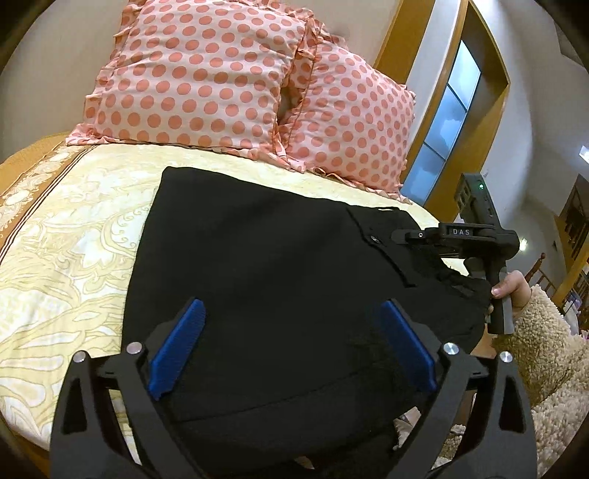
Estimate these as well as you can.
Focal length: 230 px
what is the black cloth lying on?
it's lying on the bed, partly hanging over the edge.
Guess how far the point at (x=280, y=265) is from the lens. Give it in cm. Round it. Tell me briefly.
17 centimeters.
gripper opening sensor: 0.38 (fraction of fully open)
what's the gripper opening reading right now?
0.38 of fully open
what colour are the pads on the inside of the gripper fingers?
they're blue.
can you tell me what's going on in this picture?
a gripper with blue pads is at a piece of black fabric on a bed with two pillows, while someone on the right holds another black gripper device by the fabric.
